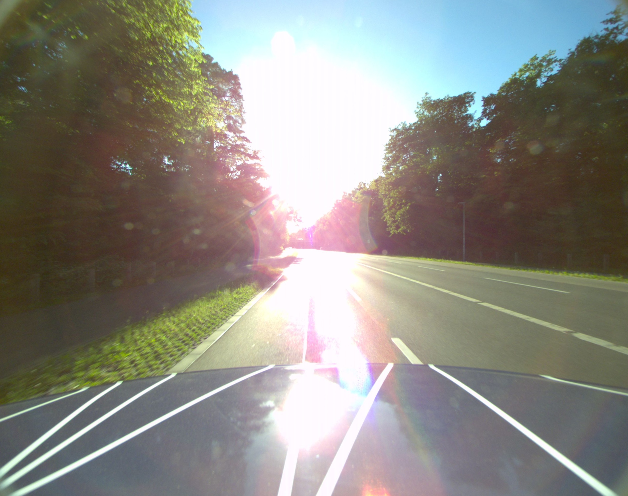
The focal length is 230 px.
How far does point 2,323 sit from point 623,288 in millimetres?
17145

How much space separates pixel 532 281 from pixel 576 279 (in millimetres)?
1768

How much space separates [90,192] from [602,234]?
25074 mm

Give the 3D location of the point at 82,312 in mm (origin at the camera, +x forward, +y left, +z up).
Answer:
(6138, 6206, -1727)

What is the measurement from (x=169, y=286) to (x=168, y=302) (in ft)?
11.6

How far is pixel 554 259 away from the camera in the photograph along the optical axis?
49.3 feet

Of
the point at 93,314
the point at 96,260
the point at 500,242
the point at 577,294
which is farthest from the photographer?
the point at 500,242

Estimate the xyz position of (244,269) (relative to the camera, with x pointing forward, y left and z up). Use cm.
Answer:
(1770, 538, -165)

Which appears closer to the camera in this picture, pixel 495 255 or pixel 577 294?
pixel 577 294

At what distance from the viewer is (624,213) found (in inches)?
508

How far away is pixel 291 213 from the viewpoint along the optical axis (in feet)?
186

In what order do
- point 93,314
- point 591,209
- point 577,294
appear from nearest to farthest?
point 93,314 < point 577,294 < point 591,209

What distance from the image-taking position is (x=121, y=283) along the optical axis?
373 inches

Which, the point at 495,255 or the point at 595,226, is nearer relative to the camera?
the point at 595,226

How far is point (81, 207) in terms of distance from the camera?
659 cm

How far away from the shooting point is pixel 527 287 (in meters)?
7.94

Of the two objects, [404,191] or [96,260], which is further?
[404,191]

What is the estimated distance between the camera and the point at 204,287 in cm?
992

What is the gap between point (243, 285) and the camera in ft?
32.5

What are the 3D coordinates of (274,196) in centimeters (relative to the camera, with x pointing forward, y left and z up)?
(5715, 982, 1280)

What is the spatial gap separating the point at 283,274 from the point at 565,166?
2070cm

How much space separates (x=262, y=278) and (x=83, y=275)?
6.73 metres

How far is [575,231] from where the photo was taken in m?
14.5
